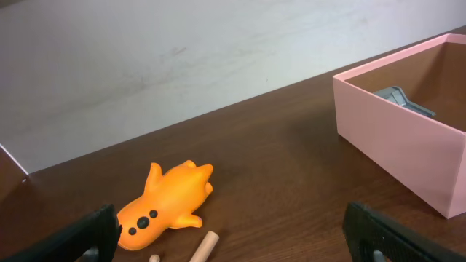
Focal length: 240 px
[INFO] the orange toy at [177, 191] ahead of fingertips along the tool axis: 6.8 in.
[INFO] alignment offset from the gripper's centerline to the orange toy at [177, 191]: 2.9 in to the left, 5.3 in down.
